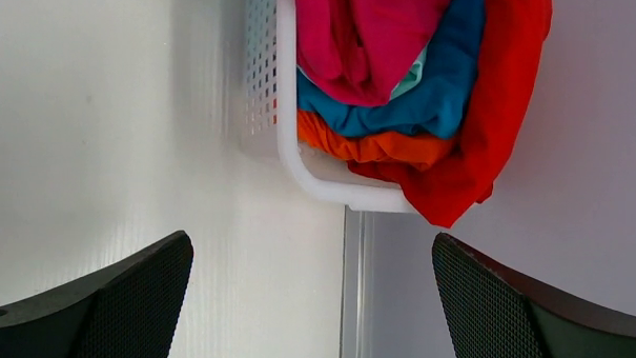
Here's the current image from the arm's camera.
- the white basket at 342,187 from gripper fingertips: 12.0 cm
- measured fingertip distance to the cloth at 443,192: 17.6 cm
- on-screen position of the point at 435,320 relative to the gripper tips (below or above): below
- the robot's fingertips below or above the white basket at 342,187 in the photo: below
